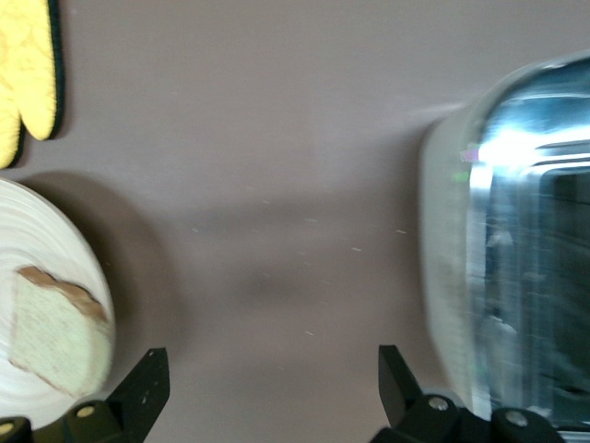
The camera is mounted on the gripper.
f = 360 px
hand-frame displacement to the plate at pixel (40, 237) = 285 mm left, 14 mm up, 252 mm forward.
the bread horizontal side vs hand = Left.
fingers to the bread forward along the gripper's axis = 234 mm.
